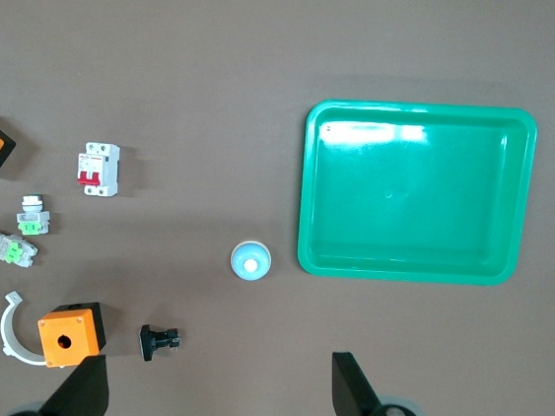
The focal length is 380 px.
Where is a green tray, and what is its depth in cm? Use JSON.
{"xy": [414, 189], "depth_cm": 59.3}
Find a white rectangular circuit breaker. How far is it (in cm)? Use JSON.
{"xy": [99, 161], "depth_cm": 54.4}
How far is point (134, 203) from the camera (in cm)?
61.4
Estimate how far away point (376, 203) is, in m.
0.598
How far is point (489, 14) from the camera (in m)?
0.552
